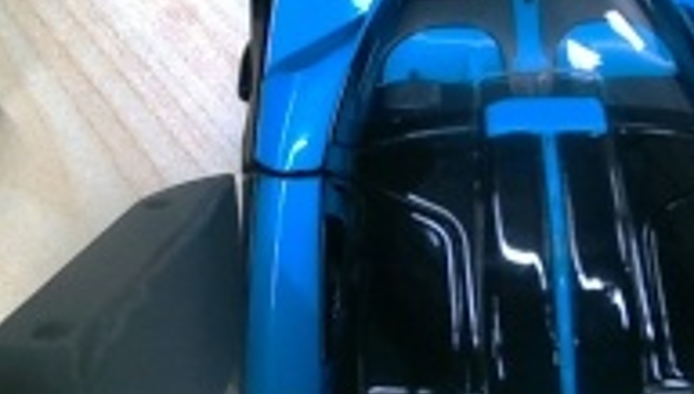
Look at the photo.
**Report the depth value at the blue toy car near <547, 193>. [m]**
0.070 m.

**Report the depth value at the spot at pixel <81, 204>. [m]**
0.117 m.

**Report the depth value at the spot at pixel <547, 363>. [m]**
0.066 m.

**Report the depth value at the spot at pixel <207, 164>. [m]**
0.116 m.

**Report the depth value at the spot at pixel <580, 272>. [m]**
0.067 m.

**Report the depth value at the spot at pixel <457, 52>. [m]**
0.088 m.

